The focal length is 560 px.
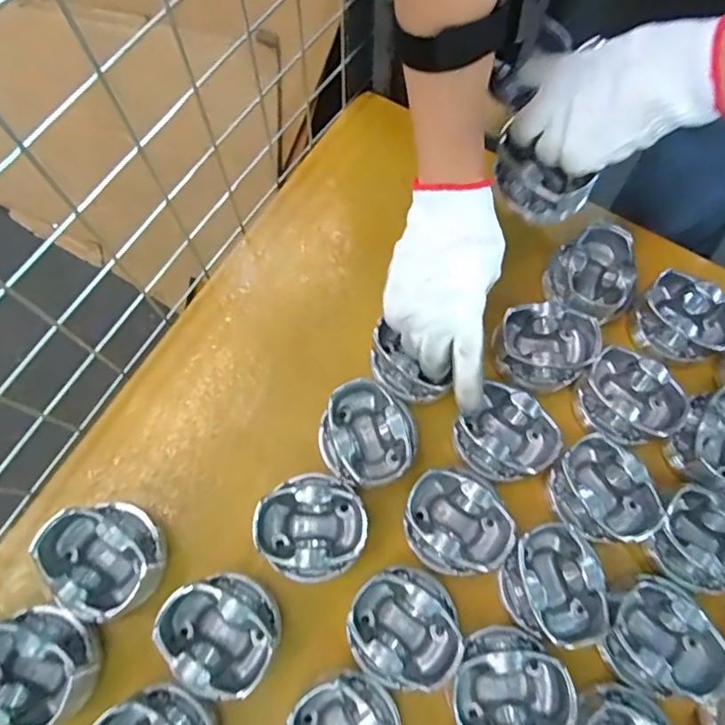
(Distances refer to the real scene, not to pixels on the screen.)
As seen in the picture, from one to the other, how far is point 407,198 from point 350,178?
63 millimetres

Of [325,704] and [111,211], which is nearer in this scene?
[325,704]

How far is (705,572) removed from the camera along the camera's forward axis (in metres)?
0.417

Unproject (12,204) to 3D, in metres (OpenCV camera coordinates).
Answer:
(-0.530, -0.241, 0.857)

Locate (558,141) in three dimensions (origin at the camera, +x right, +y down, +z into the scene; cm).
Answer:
(14.3, -16.1, 39.5)

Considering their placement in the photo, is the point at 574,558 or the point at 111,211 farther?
the point at 111,211

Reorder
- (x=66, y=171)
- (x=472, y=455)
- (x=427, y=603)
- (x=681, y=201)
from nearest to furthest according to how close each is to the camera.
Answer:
(x=427, y=603), (x=472, y=455), (x=681, y=201), (x=66, y=171)

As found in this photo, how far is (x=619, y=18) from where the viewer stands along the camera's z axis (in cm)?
118.2

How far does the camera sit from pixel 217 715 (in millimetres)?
432

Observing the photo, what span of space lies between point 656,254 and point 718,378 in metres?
0.139

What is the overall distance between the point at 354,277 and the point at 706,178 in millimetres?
346

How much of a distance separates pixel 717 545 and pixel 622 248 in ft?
0.845

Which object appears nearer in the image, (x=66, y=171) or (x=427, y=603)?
(x=427, y=603)

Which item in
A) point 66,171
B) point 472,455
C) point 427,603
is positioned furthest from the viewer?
point 66,171

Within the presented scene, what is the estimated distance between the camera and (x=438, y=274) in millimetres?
407

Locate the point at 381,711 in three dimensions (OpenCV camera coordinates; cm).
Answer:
(1.4, 24.3, 40.3)

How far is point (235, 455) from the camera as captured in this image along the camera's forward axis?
0.511m

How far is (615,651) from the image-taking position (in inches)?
16.10

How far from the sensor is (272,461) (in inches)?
20.27

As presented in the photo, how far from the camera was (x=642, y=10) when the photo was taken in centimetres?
115.9

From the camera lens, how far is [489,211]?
40.4 cm

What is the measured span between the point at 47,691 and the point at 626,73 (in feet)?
1.894

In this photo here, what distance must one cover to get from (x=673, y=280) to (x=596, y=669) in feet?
1.069
